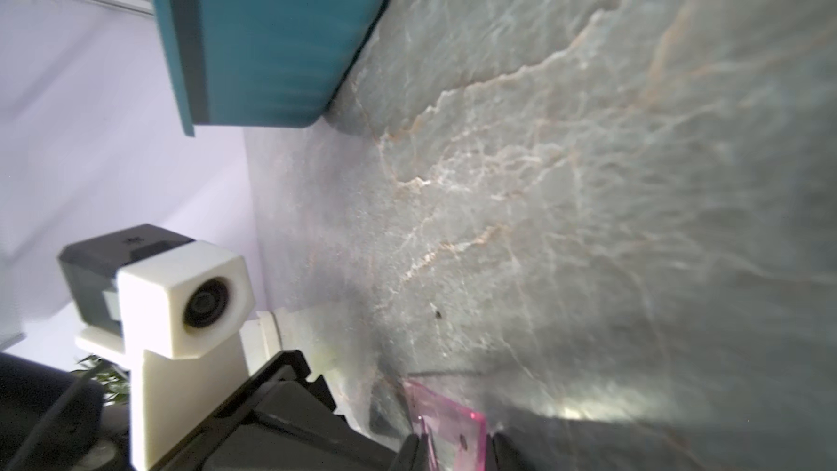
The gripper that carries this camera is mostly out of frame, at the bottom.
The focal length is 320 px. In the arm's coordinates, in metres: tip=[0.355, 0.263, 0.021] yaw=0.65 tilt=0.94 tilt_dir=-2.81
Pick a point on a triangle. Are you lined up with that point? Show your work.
Triangle: at (458, 468)
Where the gripper would land if lowered straight down: (483, 437)
Error right in the image ≈ -0.013 m
Error up in the image ≈ -0.020 m
Image right, in the arm's axes = (cos(yaw), sin(yaw)) = (cos(0.65), sin(0.65)) = (0.796, 0.605)
Image up, in the arm's axes = (-sin(yaw), cos(yaw)) = (-0.605, 0.796)
Move = error right × image right + error up × image up = -0.013 × (0.796, 0.605) + (-0.020) × (-0.605, 0.796) = (0.002, -0.024) m
Target = tip + move = (0.355, 0.263) + (0.002, -0.024) = (0.357, 0.239) m
Distance to move = √(0.002² + (-0.024)²) = 0.024 m
Lined up (within 0.02 m)? 0.024 ≥ 0.02, so no
